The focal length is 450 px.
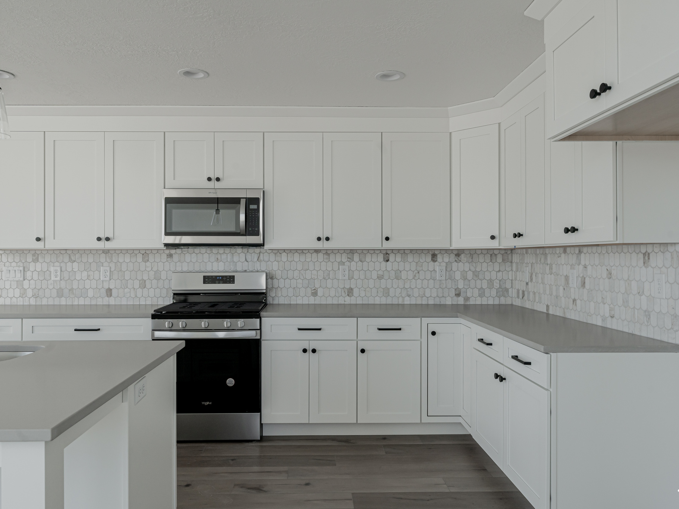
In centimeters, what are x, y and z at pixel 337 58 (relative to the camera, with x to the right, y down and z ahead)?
(-1, -109, 253)

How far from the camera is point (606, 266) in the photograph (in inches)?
101

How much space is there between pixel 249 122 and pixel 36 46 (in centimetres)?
141

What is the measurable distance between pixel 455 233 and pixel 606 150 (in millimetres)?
1487

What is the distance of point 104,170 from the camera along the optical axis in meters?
3.38

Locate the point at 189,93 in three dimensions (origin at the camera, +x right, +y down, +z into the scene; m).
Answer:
(-1.02, -1.09, 3.03)

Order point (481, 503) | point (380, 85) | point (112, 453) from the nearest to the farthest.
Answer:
point (112, 453)
point (481, 503)
point (380, 85)

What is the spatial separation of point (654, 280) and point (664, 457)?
2.54ft

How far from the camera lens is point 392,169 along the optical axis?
3472mm

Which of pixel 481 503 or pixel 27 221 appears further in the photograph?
pixel 27 221

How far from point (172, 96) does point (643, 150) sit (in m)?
2.76

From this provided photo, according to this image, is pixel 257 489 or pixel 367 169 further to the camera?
pixel 367 169

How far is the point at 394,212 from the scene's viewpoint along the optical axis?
3.47 meters

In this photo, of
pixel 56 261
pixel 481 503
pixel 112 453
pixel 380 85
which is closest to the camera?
pixel 112 453

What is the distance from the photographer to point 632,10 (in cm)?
152

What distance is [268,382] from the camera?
3.19 meters

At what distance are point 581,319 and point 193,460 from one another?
100 inches

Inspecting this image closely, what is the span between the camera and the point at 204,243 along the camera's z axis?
11.1 feet

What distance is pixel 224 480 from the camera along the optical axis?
2.61 meters

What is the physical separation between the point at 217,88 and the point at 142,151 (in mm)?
877

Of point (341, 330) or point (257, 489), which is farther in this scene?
point (341, 330)

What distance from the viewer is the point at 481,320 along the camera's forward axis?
284 cm

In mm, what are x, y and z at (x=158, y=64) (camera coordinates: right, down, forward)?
(-1036, -1090, 2563)
